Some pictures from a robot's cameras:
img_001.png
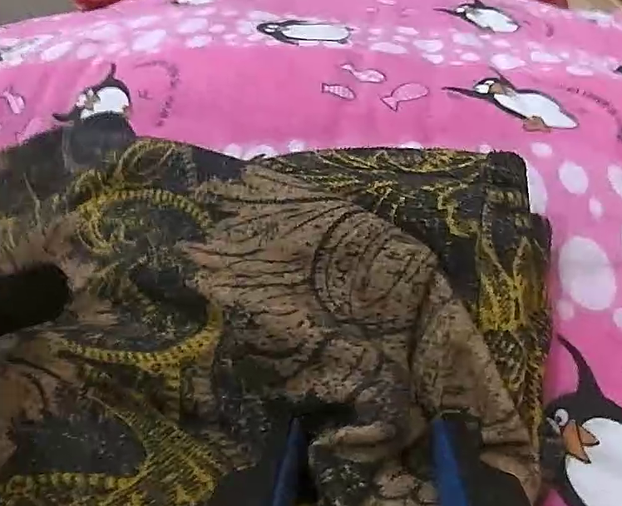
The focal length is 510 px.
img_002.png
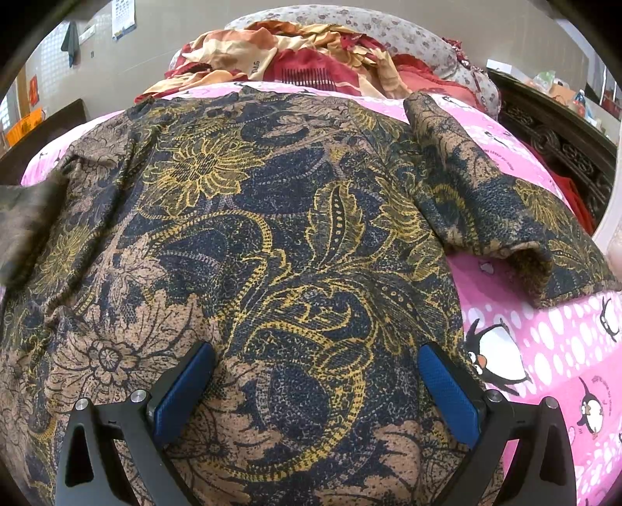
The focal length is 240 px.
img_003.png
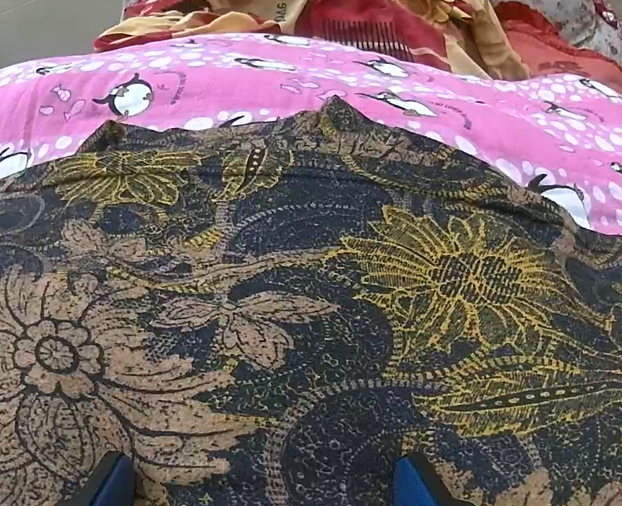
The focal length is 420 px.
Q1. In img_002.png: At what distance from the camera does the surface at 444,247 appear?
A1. 5.0 inches

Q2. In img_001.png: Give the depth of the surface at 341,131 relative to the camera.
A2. 7.3 inches

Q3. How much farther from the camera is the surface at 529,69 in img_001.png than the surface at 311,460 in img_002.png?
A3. 5.9 inches

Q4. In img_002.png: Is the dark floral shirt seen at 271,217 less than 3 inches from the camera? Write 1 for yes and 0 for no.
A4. 0

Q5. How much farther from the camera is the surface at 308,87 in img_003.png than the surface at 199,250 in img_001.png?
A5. 5.1 inches

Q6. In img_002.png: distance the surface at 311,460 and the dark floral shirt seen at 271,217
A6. 4.7 inches

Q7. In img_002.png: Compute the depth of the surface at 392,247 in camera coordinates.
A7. 4.8 inches

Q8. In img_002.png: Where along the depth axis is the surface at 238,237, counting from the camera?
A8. 4.8 inches

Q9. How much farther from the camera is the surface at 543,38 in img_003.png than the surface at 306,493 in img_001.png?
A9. 24.3 inches

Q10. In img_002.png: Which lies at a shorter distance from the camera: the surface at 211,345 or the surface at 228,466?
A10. The surface at 228,466

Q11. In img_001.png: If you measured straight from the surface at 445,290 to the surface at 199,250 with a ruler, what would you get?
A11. 2.8 inches

